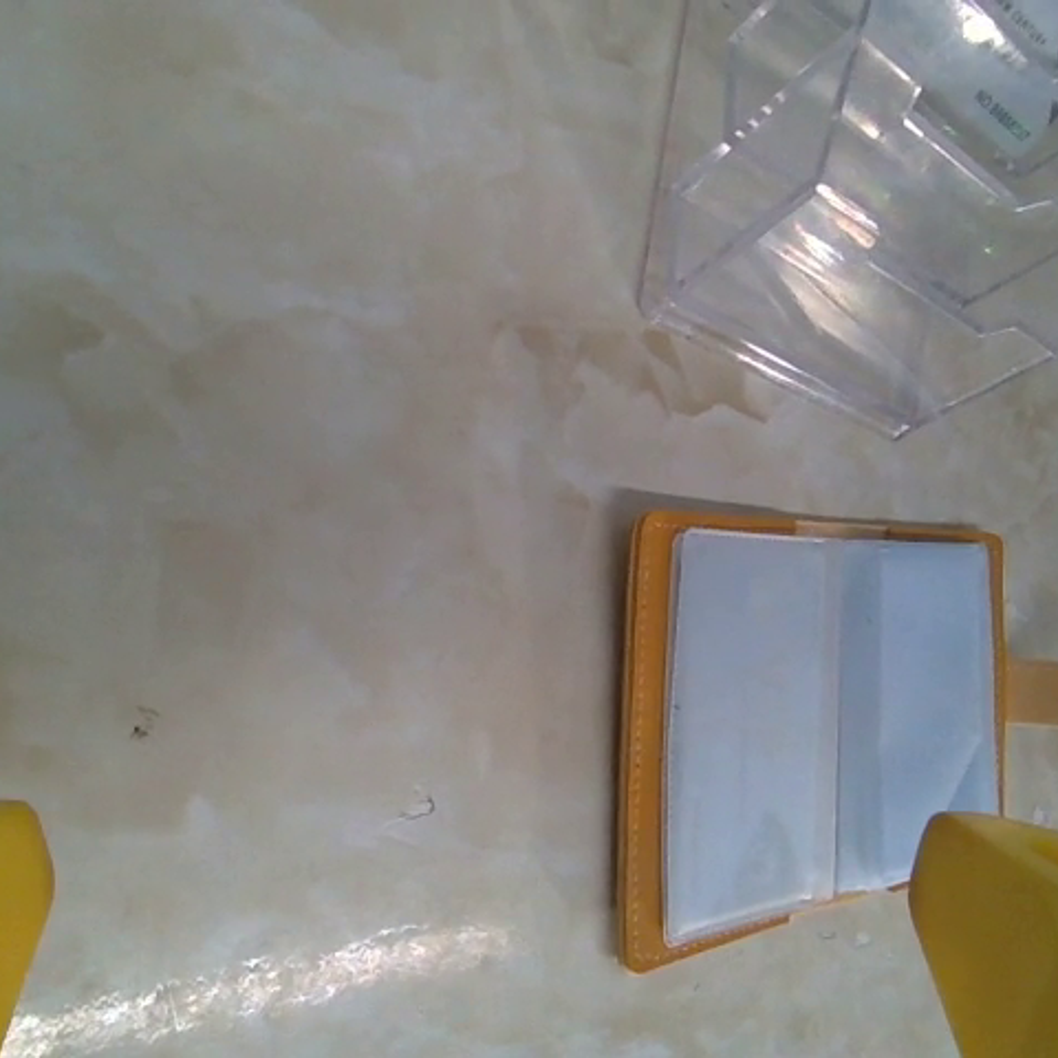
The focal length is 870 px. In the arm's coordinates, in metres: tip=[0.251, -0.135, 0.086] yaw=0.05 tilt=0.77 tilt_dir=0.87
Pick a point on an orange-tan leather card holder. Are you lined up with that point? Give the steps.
Orange-tan leather card holder: at (807, 739)
Going straight down, the gripper lands at: (252, 751)
Error right in the picture ≈ 0.141 m
Error up in the picture ≈ -0.007 m
Picture right, in the arm's axes = (cos(yaw), sin(yaw)) = (cos(0.05), sin(0.05)) = (0.999, 0.050)
Picture up, in the arm's axes = (-sin(yaw), cos(yaw)) = (-0.050, 0.999)
Move = error right * picture right + error up * picture up = 0.141 * (0.999, 0.050) + (-0.007) * (-0.050, 0.999) = (0.141, 0.000) m
Goal = tip + move = (0.251, -0.135) + (0.141, 0.000) = (0.392, -0.135) m
Length of the move = sqrt(0.141^2 + 0.000^2) = 0.141 m
Lined up (within 0.02 m)? 0.141 >= 0.02, so no
